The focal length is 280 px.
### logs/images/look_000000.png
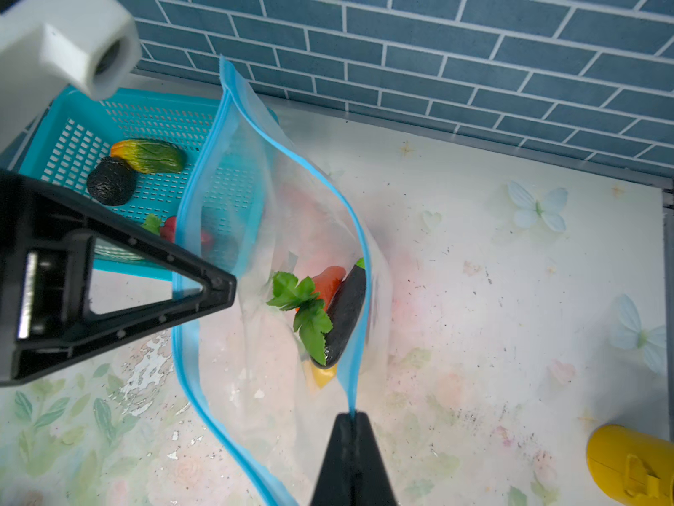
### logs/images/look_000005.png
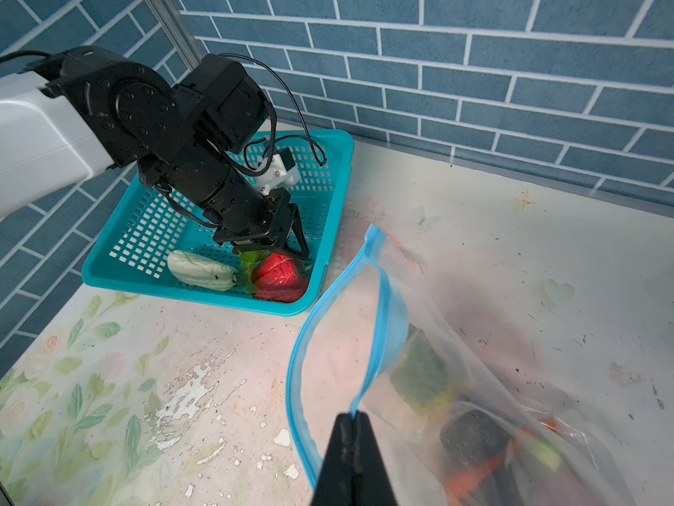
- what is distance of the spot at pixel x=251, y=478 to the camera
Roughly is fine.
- 333 mm.
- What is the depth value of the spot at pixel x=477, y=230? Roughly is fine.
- 416 mm.
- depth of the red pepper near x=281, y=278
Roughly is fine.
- 399 mm.
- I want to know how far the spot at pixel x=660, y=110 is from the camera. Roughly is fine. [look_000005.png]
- 312 mm.
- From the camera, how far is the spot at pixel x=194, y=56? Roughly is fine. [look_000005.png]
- 638 mm.
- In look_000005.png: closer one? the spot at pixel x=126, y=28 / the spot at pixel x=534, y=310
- The spot at pixel x=534, y=310.
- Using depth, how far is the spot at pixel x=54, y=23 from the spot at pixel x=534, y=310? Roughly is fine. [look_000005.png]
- 799 mm.
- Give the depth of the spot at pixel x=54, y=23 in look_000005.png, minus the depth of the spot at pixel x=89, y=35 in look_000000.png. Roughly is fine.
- 369 mm.
